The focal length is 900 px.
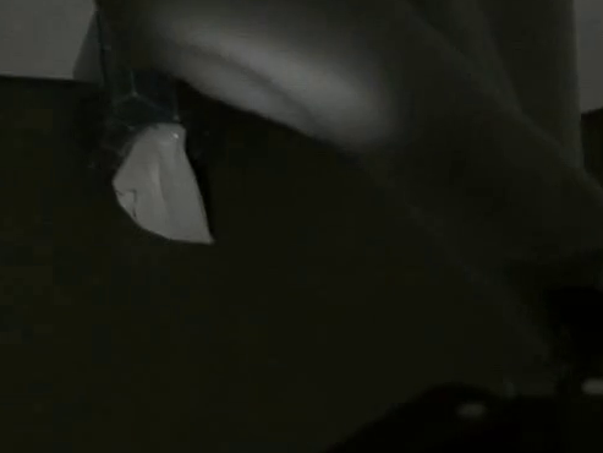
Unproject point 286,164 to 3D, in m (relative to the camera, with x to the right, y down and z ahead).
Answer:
(-0.015, -0.073, 1.088)

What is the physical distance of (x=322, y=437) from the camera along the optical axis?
3.063 ft

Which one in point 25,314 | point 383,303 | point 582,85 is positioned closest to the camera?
point 25,314

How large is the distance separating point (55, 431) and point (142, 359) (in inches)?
4.17

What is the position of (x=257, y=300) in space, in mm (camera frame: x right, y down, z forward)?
(-46, 80, 985)

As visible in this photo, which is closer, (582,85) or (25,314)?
(25,314)

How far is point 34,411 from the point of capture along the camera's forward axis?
2.776 feet

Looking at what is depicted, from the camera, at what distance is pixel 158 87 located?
35.68 inches

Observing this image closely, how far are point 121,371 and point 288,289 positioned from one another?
8.09 inches

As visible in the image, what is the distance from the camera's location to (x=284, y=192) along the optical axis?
1.066 metres

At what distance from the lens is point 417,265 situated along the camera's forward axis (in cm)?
108.8

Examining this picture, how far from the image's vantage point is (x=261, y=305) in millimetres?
983

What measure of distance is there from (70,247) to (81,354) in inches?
4.47

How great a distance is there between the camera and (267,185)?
3.487 ft

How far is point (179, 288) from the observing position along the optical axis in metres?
0.958

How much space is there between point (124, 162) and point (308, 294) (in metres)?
0.243

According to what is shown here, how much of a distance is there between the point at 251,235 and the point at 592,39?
1.827ft

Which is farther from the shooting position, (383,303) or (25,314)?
(383,303)

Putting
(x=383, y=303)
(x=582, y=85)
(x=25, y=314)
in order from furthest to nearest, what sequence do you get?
(x=582, y=85)
(x=383, y=303)
(x=25, y=314)

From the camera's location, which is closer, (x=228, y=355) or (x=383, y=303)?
(x=228, y=355)

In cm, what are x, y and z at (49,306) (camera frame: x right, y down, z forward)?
(-23.7, 7.8, 90.1)

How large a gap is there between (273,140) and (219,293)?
0.222m

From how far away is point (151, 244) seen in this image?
0.972 m
